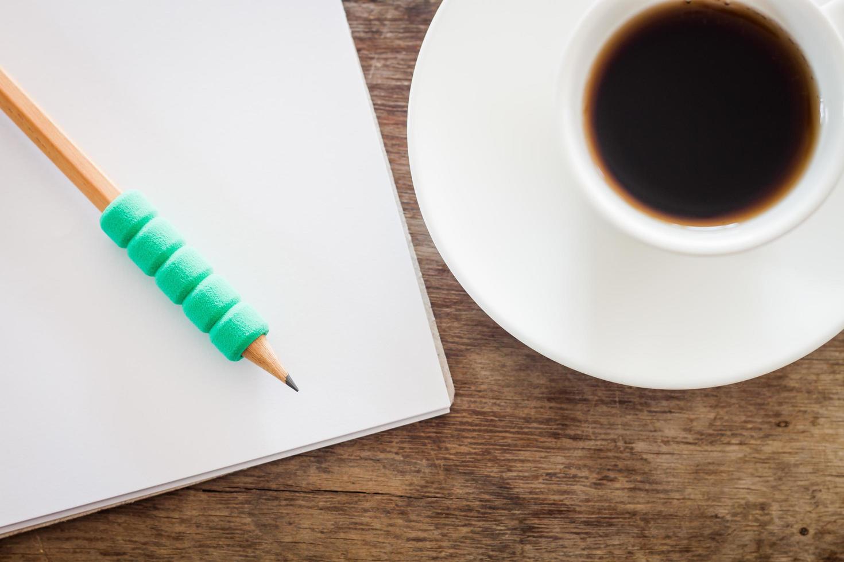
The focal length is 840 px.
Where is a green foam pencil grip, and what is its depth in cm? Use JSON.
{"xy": [182, 274], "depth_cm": 19.0}
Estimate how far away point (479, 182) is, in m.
0.181
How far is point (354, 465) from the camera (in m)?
0.207
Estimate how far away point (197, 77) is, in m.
0.201
